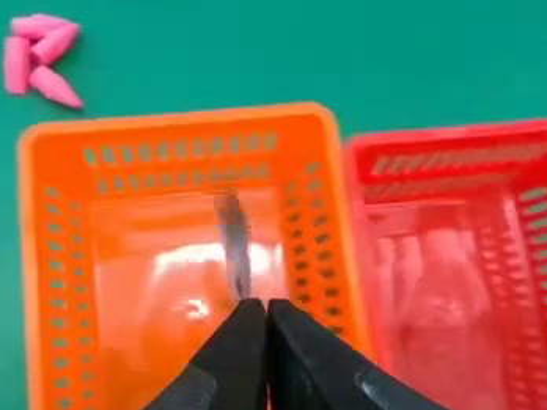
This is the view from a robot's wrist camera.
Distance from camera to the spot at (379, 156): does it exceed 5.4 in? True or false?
true
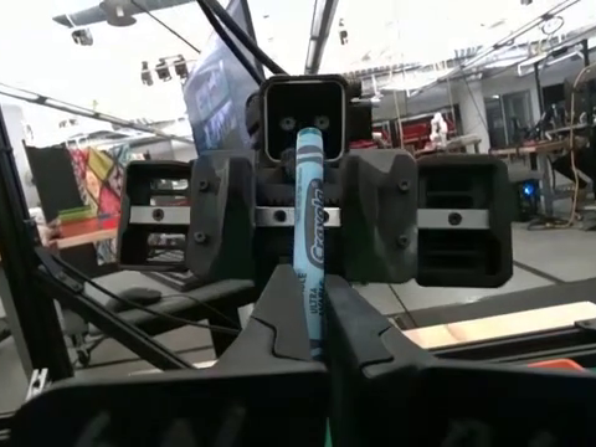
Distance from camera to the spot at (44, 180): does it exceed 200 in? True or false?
false
